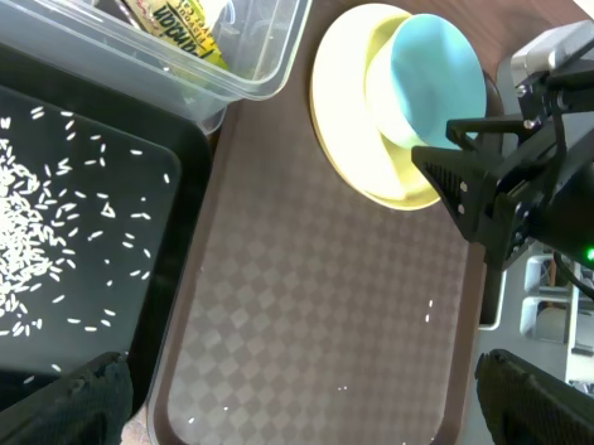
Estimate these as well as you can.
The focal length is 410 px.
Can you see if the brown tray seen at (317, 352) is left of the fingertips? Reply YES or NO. NO
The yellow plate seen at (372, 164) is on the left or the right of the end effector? right
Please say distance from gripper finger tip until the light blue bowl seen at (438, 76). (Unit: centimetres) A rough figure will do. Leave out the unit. 35
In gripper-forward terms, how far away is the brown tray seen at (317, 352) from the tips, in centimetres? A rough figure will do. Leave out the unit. 18
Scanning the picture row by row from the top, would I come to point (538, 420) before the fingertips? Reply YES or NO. NO
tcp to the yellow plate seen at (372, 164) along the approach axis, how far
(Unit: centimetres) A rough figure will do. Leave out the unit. 28
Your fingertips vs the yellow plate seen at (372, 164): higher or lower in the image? lower
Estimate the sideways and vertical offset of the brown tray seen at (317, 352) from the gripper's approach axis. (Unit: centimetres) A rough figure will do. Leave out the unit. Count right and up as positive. 1, -17
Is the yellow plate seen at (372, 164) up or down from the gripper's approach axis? down
